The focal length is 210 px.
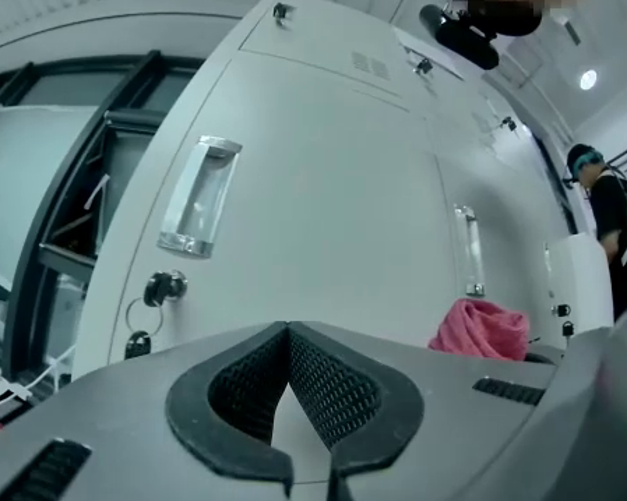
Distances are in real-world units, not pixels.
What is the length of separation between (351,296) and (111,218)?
135.2 centimetres

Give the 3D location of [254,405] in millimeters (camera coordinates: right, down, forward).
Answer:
(-23, 69, 82)

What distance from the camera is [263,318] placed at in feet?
0.469

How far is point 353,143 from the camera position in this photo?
8.26 inches

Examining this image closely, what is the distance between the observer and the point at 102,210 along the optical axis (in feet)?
2.723

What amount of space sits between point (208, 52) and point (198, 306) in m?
1.744

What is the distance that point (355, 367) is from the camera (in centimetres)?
7.3

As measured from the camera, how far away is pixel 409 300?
0.608 ft

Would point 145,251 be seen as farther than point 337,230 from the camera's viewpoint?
No

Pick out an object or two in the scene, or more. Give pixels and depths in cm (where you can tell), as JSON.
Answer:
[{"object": "key", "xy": [161, 286], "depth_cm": 10.6}, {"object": "person", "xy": [606, 212]}, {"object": "cloth", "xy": [479, 328]}]

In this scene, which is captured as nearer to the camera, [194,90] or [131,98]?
[194,90]

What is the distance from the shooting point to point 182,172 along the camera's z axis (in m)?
0.144

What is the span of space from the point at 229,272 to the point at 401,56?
1.738 feet

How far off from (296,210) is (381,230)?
0.081 metres

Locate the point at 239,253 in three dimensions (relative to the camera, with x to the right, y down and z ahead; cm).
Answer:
(-5.3, 0.3, 14.8)

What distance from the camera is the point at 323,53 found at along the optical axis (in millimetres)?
247

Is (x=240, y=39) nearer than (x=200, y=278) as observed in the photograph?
No

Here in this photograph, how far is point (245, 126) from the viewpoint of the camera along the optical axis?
0.568ft
